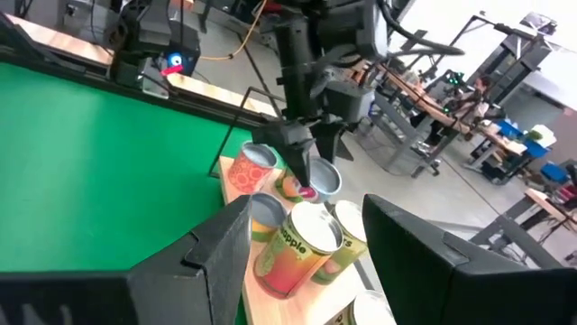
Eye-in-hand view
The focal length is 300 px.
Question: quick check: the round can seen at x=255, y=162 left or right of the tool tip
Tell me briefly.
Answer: Left for the round can seen at x=255, y=162.

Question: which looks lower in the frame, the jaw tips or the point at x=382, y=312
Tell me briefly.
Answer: In the frame, the point at x=382, y=312 appears lower than the jaw tips.

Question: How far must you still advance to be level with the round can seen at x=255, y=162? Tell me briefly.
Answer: It's 31.6 cm.

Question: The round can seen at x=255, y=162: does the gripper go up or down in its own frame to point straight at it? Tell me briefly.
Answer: It's down in the gripper's frame.

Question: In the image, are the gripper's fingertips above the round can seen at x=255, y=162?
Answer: No.

